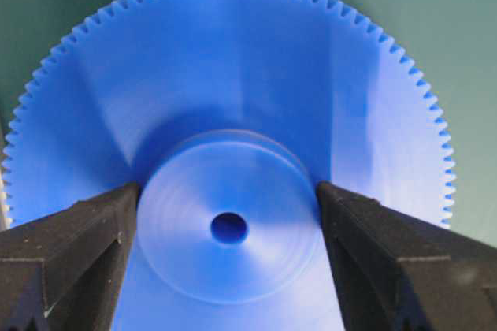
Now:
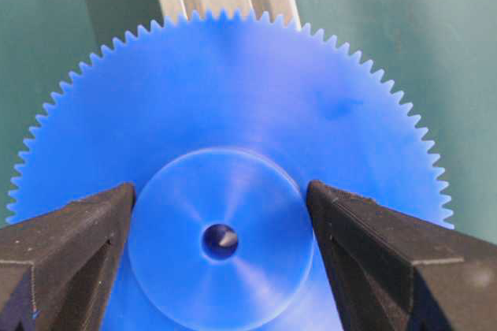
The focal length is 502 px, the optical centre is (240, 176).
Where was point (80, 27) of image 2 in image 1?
out of view
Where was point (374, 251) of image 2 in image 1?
on the gripper
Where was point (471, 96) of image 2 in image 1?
out of view
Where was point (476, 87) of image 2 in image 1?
out of view
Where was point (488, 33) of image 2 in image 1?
out of view
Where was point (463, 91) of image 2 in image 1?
out of view
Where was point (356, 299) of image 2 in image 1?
on the gripper
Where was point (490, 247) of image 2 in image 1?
on the gripper
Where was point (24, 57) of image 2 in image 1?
out of view
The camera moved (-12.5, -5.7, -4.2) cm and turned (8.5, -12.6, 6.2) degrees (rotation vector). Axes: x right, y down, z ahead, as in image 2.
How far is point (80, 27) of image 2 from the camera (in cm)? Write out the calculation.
Match in image 1: out of view, so can't triangulate
Depth ≈ 25.7 cm
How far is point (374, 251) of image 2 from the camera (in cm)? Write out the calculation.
Match in image 1: it moves with the camera, so can't triangulate
Depth ≈ 10.9 cm
